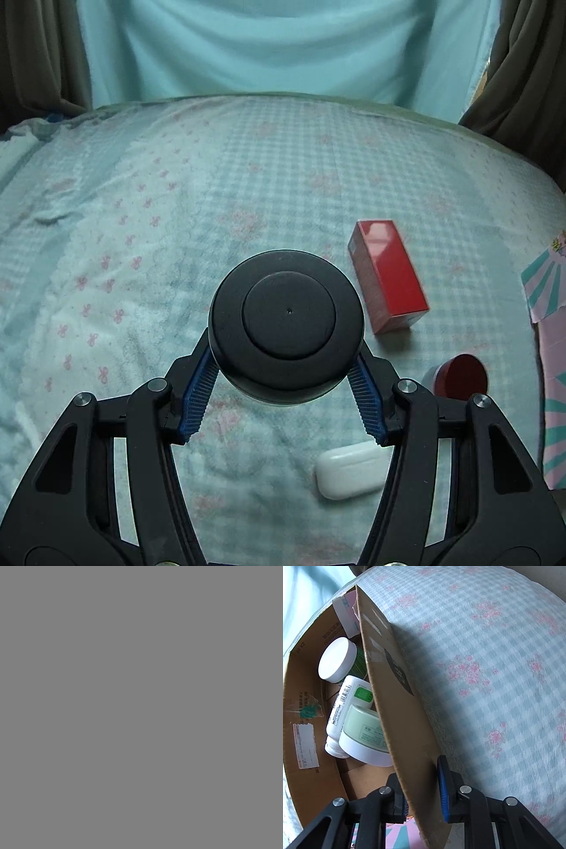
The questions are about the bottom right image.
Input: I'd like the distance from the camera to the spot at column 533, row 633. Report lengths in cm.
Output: 16.3
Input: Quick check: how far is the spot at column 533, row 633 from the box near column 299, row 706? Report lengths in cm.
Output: 38.0
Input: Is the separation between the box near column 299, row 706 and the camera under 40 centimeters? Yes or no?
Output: yes
